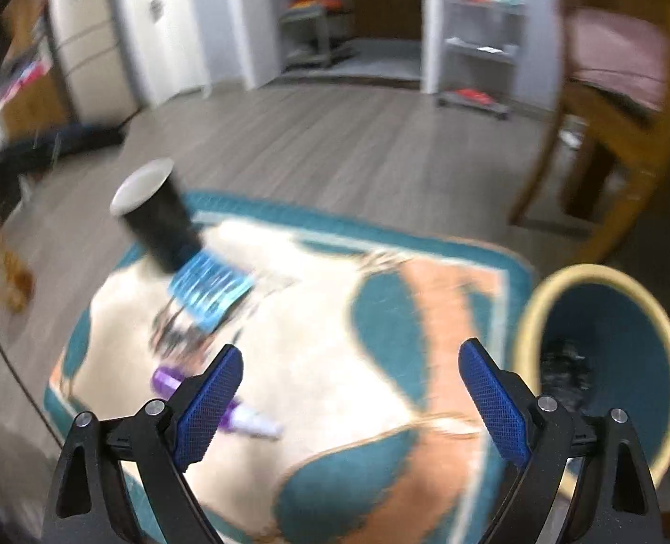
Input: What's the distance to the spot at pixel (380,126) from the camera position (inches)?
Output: about 39.2 inches
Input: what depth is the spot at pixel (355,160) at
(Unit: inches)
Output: about 33.3 inches
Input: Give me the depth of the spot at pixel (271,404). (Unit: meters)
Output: about 0.220 meters
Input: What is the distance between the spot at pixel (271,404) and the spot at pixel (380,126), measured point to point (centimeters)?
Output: about 104.5 centimeters
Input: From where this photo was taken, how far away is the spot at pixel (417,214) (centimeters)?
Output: about 67.6 centimeters
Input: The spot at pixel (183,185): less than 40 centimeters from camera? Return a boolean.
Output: false
